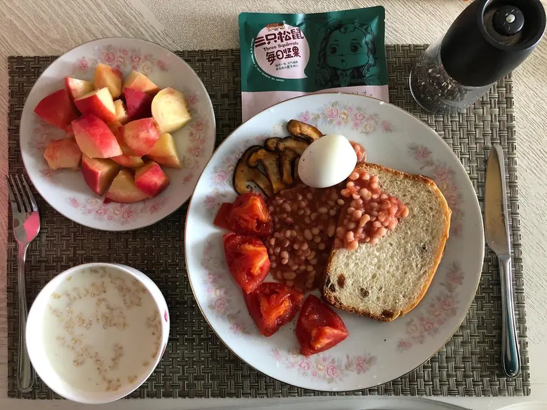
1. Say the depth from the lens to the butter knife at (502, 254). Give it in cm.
Maybe 49.4 centimetres.
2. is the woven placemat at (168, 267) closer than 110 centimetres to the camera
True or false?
true
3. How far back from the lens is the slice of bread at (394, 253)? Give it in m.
That's 0.472 metres.
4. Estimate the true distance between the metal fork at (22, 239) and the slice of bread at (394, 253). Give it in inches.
The distance is about 12.8 inches.
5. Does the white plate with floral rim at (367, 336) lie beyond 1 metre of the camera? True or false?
false
